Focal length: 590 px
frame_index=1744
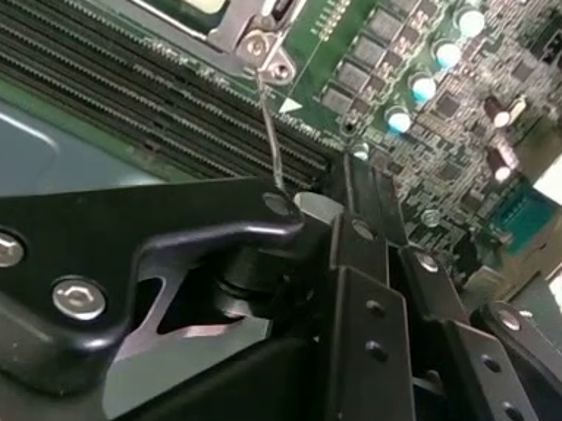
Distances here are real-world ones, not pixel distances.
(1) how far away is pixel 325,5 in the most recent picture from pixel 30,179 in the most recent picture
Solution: around 12.3 cm
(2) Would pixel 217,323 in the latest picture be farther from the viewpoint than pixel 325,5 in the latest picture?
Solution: no
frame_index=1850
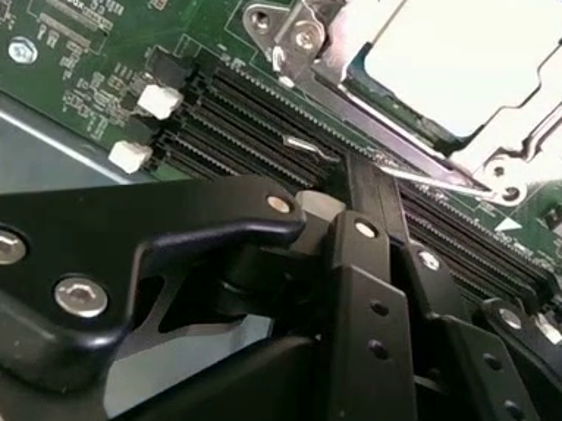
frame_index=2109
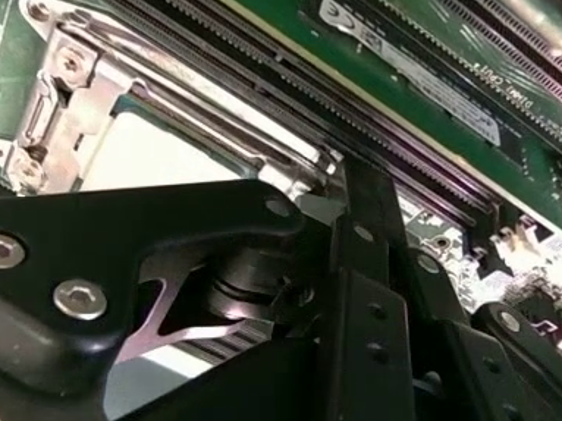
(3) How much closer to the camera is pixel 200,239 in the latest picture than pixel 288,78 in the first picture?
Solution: 11.2 cm
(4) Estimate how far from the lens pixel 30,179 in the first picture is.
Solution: around 21.8 cm
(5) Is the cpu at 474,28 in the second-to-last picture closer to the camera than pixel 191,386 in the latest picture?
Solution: no
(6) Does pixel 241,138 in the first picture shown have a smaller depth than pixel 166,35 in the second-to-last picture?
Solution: no
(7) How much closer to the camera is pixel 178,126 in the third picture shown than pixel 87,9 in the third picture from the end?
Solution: 4.4 cm
